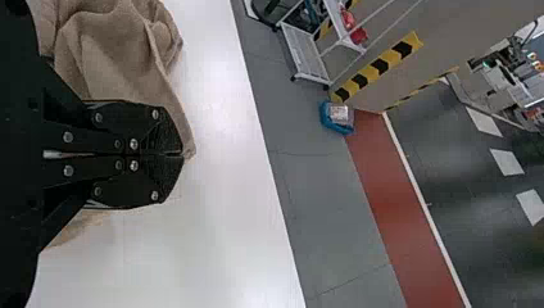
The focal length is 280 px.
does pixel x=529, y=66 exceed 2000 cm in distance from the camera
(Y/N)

N

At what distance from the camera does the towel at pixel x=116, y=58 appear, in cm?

Approx. 38.8 cm

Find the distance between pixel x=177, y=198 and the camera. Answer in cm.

Approx. 40.7 cm

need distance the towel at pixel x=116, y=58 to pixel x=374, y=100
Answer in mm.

Approx. 2458 mm

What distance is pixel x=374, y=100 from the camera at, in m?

Approx. 2.548 m

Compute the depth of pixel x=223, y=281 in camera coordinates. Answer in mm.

Approx. 394 mm

